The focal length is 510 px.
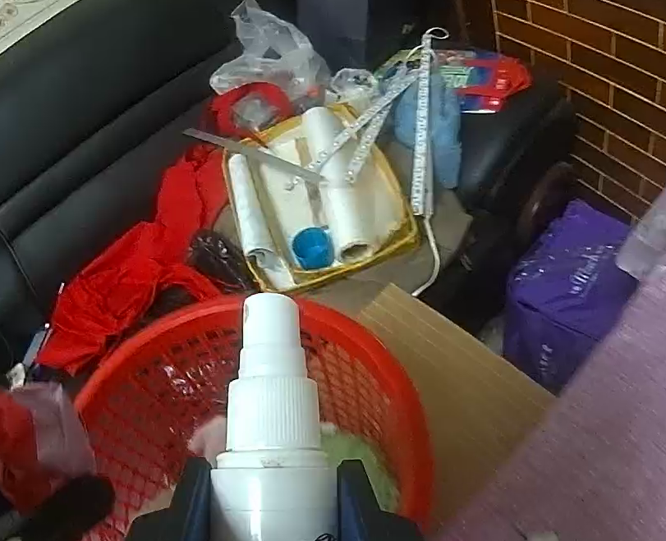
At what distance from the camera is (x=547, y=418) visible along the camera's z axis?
9.56 inches

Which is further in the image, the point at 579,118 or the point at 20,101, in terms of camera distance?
the point at 579,118

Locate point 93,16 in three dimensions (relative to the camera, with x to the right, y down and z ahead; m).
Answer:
(-0.462, -0.539, 0.853)

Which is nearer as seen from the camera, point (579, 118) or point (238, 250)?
point (238, 250)

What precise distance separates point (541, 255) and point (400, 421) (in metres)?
0.796

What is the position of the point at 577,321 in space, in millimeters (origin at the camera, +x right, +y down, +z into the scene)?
(431, 75, 807)

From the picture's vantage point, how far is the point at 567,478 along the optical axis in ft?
0.693

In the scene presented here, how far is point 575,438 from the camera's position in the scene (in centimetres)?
22.5

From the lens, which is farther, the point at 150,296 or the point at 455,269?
the point at 150,296

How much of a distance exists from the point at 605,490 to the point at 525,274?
0.734m

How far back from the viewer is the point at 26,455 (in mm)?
127

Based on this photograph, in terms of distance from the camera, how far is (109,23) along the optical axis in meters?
0.857

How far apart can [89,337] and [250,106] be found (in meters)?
0.495

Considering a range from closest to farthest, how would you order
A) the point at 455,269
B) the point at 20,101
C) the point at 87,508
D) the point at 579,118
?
the point at 87,508 → the point at 455,269 → the point at 20,101 → the point at 579,118

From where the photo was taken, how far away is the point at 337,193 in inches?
28.44

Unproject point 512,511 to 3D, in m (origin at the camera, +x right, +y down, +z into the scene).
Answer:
(0.088, 0.109, 0.208)

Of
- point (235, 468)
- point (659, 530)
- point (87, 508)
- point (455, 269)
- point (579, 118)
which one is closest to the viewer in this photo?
point (235, 468)

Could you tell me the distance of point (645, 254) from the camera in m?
0.506

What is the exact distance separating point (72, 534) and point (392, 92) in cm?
87.0

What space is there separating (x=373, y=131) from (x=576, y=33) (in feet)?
1.446

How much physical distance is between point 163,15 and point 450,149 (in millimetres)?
624

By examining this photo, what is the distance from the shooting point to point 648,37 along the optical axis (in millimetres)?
638

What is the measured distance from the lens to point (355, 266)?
2.223ft
